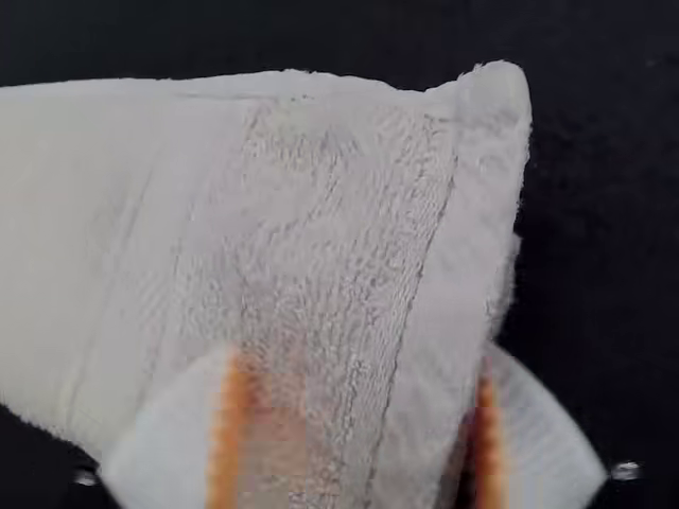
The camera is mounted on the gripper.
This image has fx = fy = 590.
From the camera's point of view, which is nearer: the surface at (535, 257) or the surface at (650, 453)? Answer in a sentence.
Comparing the surface at (535, 257) and the surface at (650, 453), the smaller distance from the camera belongs to the surface at (650, 453).
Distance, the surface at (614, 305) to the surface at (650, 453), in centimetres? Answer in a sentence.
The estimated distance from the surface at (650, 453) to the surface at (614, 305) is 3.4cm.
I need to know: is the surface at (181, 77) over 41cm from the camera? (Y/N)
N
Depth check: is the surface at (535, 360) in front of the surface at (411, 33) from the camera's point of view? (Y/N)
Y
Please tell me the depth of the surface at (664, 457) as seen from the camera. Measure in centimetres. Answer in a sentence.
From where the picture was taken, the surface at (664, 457) is about 9.7cm away.
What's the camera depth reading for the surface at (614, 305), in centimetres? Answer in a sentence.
From where the picture was taken, the surface at (614, 305) is about 11.2cm away.
